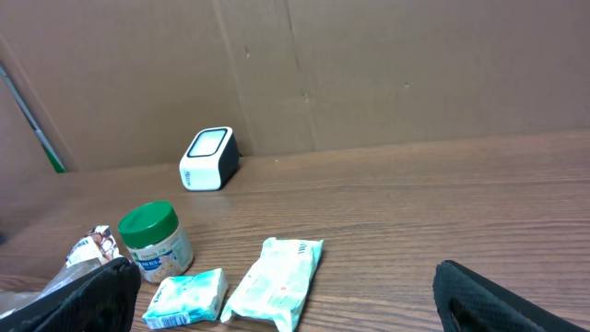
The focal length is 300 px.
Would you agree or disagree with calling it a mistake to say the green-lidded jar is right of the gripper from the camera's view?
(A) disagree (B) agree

B

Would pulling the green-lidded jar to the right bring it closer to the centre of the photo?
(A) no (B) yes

B

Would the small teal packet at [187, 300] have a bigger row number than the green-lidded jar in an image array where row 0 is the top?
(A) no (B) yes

B

